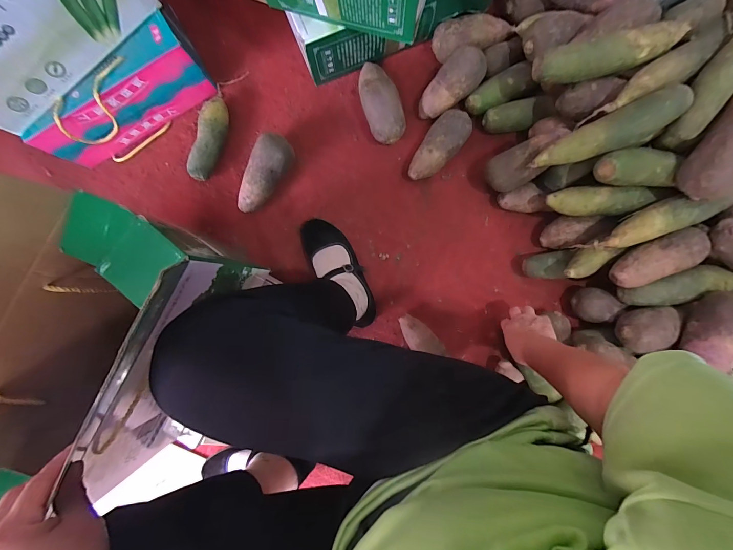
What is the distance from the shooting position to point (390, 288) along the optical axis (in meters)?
0.683

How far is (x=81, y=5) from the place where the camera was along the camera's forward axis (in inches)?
19.66

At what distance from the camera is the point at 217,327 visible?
0.929ft

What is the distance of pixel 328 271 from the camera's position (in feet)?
2.039

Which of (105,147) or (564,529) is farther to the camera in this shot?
(105,147)

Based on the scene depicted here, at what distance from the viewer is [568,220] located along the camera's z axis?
2.004ft

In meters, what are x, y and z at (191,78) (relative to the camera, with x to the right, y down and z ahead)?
(-0.348, -0.392, 0.636)

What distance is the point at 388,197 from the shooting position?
2.260ft

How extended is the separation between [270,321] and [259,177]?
1.367 feet

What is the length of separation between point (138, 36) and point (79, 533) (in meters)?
0.733

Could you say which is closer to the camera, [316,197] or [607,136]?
[607,136]

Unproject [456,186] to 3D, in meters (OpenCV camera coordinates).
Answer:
(0.191, -0.187, 0.675)

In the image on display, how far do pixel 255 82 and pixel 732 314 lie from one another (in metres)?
0.960

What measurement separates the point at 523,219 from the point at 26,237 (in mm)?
762

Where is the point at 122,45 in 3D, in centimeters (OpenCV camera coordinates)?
(-44.3, -41.6, 57.9)

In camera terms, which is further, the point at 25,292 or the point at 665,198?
the point at 665,198

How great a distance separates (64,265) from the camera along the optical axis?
0.358 metres

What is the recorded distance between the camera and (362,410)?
0.332 meters

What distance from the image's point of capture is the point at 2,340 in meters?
0.344

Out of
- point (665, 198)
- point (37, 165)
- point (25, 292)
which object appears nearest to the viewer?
point (25, 292)

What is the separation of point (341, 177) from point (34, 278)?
510 mm

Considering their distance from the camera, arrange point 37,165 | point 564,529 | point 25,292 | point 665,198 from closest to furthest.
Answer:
point 564,529, point 25,292, point 665,198, point 37,165

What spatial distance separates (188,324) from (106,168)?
69.2cm
